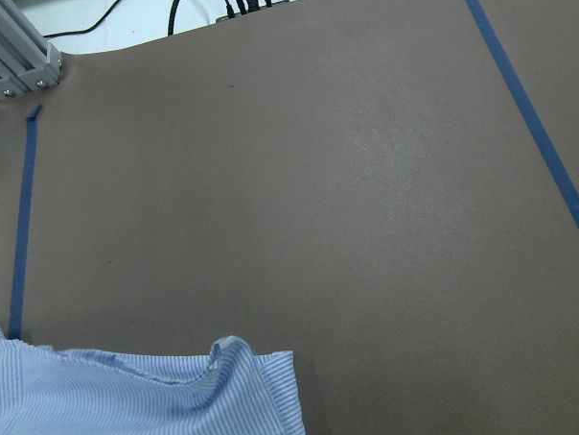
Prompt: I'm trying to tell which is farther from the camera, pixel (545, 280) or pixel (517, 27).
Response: The farther one is pixel (517, 27).

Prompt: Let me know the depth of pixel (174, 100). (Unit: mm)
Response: Estimated at 383 mm.

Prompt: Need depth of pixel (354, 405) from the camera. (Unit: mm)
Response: 265 mm from the camera.

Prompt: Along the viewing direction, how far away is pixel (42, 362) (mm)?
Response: I'd say 304 mm.

